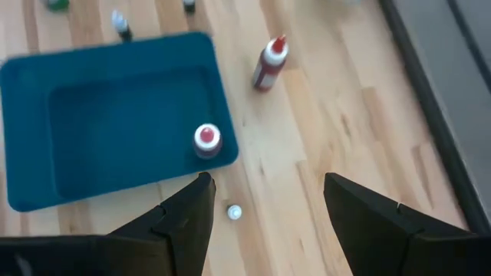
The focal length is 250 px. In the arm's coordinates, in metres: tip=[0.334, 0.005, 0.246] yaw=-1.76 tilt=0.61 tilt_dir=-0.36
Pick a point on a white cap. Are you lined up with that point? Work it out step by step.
White cap: at (234, 211)
Spot straight below the gripper: (232, 195)
Offset right in the picture ≈ 0.001 m
Offset up in the picture ≈ -0.023 m
Picture right, in the arm's axes = (cos(yaw), sin(yaw)) = (cos(-1.76), sin(-1.76)) = (-0.188, -0.982)
Picture up, in the arm's axes = (-sin(yaw), cos(yaw)) = (0.982, -0.188)
Move = offset right × picture right + offset up × picture up = 0.001 × (-0.188, -0.982) + (-0.023) × (0.982, -0.188) = (-0.023, 0.003) m
New position = tip + move = (0.334, 0.005) + (-0.023, 0.003) = (0.311, 0.008) m
Length of the move = √((-0.023)² + 0.003²) = 0.023 m
Lined up (within 0.02 m)? 0.023 ≥ 0.02, so no
